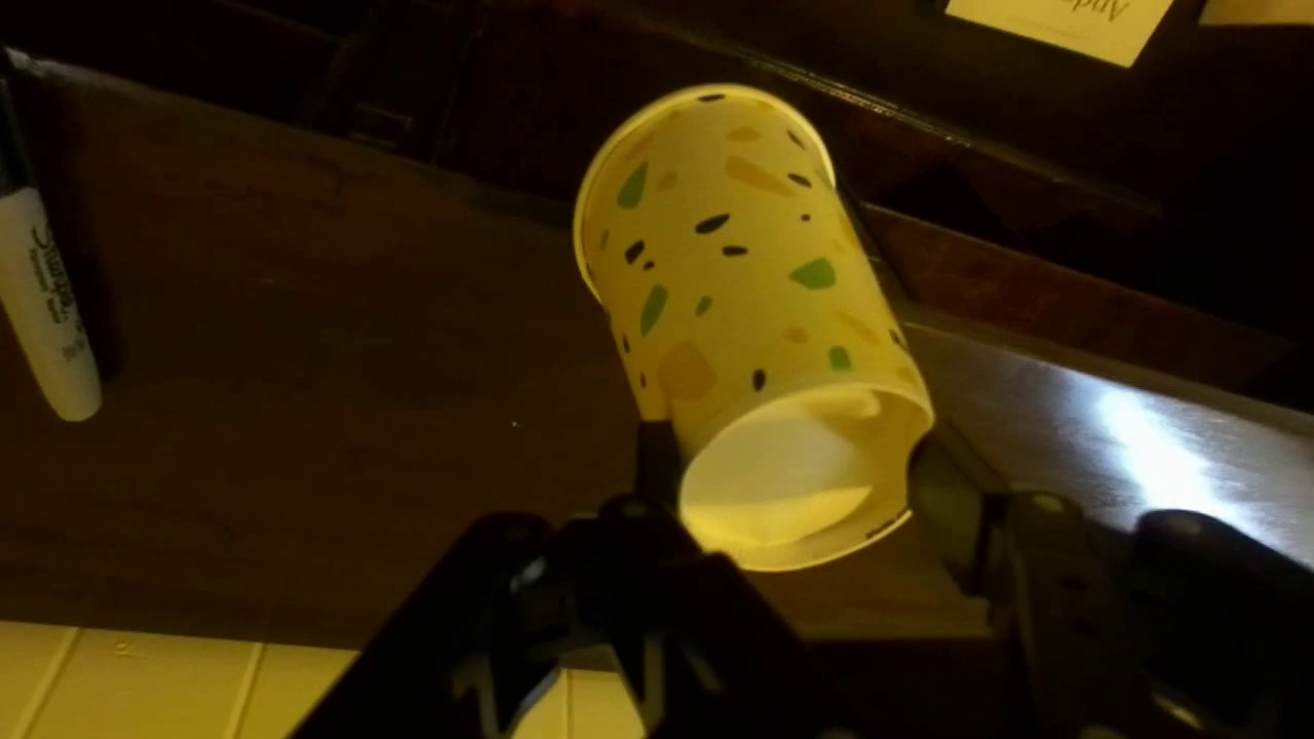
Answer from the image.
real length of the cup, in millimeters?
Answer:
Approximately 130mm
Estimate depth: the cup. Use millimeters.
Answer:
Approximately 170mm
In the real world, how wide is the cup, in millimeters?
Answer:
Approximately 61mm
